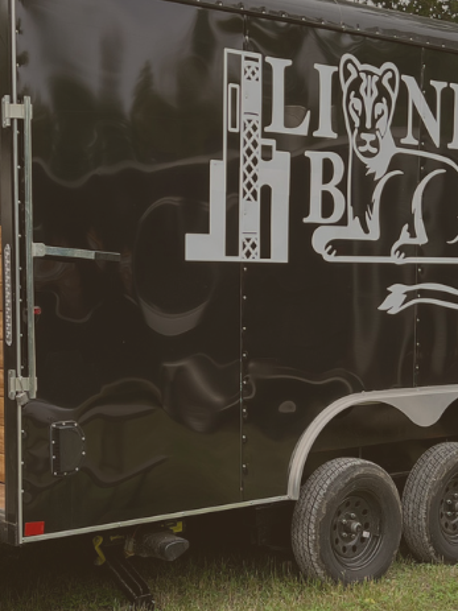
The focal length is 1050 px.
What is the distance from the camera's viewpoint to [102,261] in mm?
4665

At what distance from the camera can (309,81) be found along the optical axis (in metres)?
5.38

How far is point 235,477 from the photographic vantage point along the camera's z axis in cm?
511

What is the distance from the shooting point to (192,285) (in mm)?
4969

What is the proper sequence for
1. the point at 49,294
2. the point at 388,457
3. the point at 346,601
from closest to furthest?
the point at 49,294 → the point at 346,601 → the point at 388,457

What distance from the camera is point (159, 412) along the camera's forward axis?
4843 mm

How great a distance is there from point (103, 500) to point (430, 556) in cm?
222

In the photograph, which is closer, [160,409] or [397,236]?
[160,409]

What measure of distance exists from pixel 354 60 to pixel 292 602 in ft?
9.32

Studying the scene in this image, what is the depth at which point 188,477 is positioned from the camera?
4936 mm

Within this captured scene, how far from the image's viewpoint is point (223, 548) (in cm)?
628

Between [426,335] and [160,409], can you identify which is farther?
[426,335]

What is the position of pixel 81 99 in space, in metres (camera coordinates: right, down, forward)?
(-0.64, -0.90, 4.56)

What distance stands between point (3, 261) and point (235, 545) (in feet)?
8.84

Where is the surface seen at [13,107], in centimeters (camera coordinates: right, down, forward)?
(-89, -82, 433)

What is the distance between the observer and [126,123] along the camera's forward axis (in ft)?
15.5

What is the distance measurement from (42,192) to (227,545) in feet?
9.21

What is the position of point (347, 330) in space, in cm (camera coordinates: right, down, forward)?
(63, 13, 555)

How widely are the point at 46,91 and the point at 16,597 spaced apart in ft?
8.38

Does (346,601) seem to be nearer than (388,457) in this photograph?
Yes

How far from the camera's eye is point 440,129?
5.94m

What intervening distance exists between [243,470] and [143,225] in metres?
1.31

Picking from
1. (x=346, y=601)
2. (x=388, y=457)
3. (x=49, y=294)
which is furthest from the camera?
(x=388, y=457)
